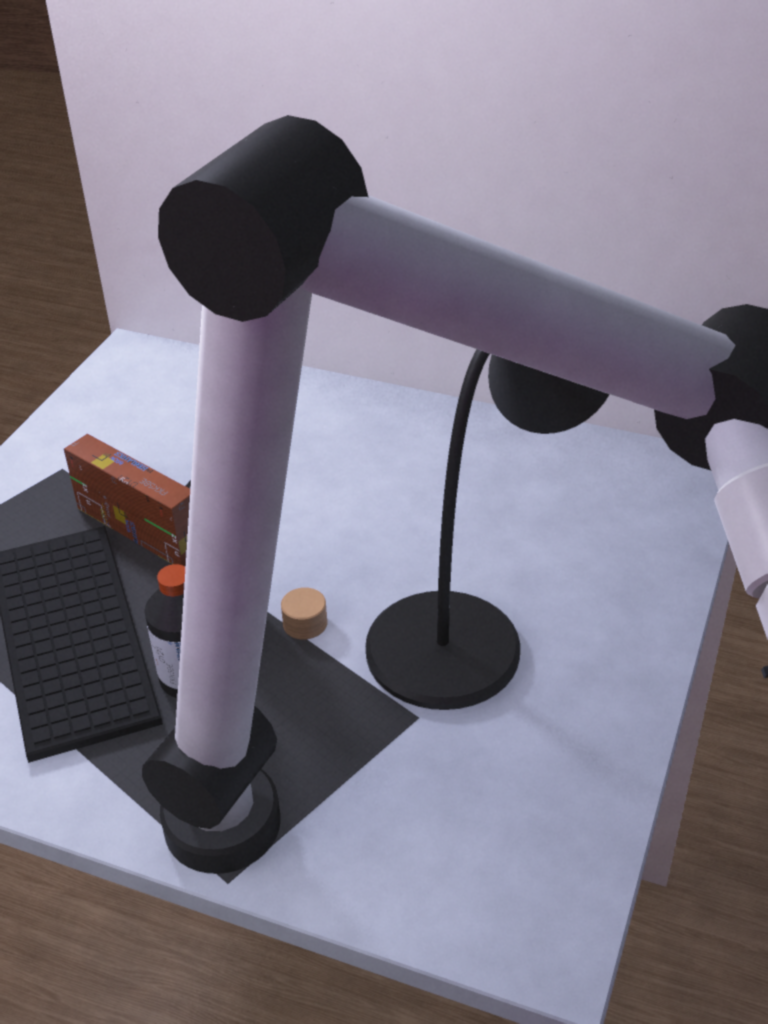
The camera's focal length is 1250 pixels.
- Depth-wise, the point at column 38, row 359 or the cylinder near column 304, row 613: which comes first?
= cylinder near column 304, row 613
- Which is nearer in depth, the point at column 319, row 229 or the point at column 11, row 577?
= point at column 319, row 229
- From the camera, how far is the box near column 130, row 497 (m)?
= 1.37
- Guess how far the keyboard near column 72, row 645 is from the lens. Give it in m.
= 1.29
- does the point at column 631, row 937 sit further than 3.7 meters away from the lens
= no
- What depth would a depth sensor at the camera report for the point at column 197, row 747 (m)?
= 1.00
